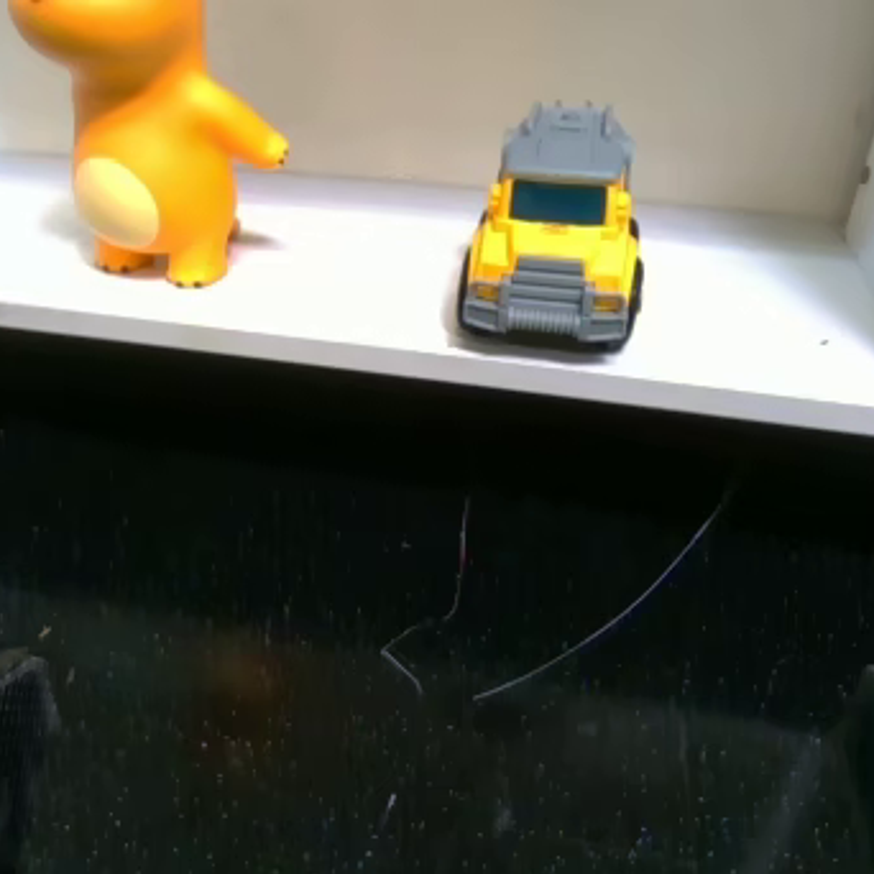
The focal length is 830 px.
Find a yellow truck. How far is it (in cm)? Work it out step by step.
Location: (553, 231)
Edge pixels: (481, 213), (636, 234)
Span in the image = √((636 − 481)² + (234 − 213)²) = 156 px
Real span ≈ 5.1 cm
Depth = focal length × real span / span in the image = 830 × 5.1 / 156 = 27.1 cm
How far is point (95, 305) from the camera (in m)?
0.328
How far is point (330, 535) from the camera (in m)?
0.357
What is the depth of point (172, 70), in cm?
30.1
